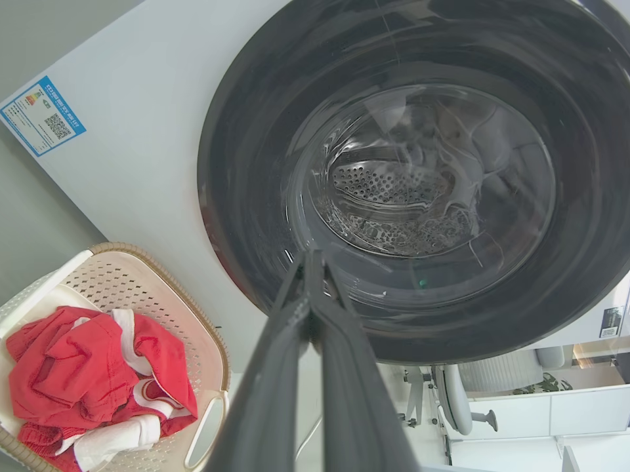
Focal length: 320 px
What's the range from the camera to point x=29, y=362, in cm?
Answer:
35.3 centimetres
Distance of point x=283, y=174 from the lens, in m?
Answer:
0.363 metres
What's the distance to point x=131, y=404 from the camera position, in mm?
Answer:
411 millimetres
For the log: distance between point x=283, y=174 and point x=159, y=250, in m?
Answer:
0.238 metres
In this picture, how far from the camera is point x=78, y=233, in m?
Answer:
0.483 metres
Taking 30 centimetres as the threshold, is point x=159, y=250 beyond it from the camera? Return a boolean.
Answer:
true
